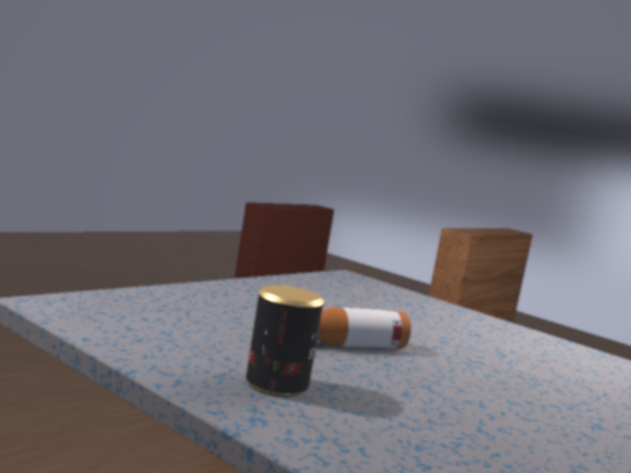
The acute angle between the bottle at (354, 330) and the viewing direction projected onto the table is 68°.
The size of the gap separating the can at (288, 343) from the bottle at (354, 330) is 11.5 cm.
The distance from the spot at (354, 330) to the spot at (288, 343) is 22.5 cm.
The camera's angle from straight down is 81°.
